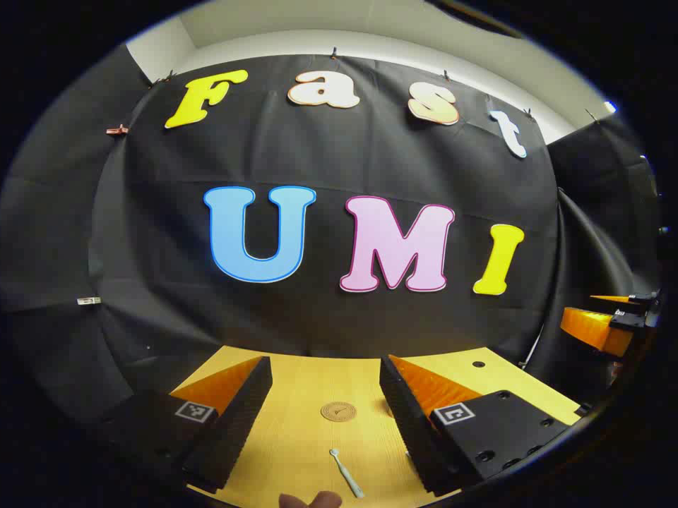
- At what distance from the camera does the round cork coaster @ (338, 411) appear? No need to be exact.
- 45 cm.
- I'd like to know how much farther the surface at (455, 353) is than the surface at (229, 222) from where the camera is. No need to be exact.
- 18 cm.
- depth from camera for the surface at (386, 351)
No need to be exact.
- 74 cm.
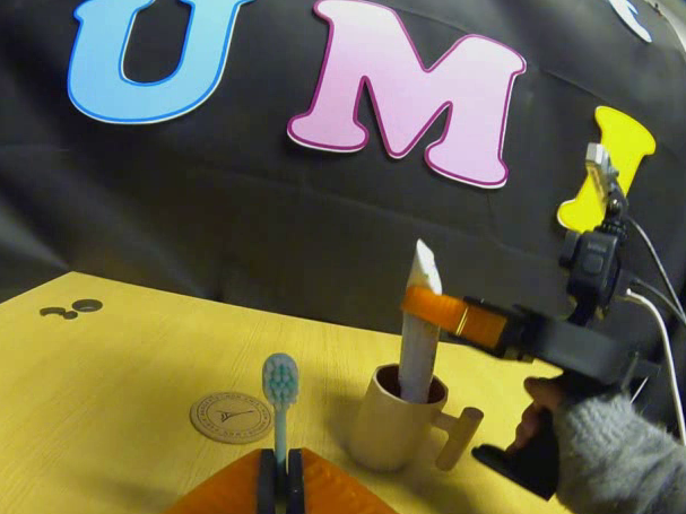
- At what distance from the camera does the surface at (240, 163) appear? No need to be exact.
- 52 cm.
- I'd like to know how much farther the round coaster @ (231, 416) is than the toothbrush @ (279, 383) from where the camera is. No need to be exact.
- 21 cm.
- depth from camera for the toothpaste @ (418, 332)
No need to be exact.
- 28 cm.
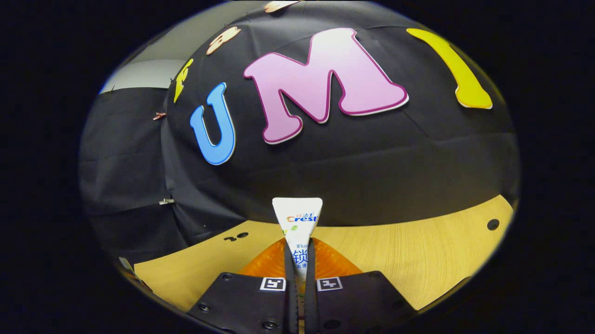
- At what distance from the camera does the black cloth wall @ (372, 162) appear? No need to be exact.
- 29 cm.
- depth from camera for the toothpaste @ (297, 218)
No need to be exact.
- 13 cm.
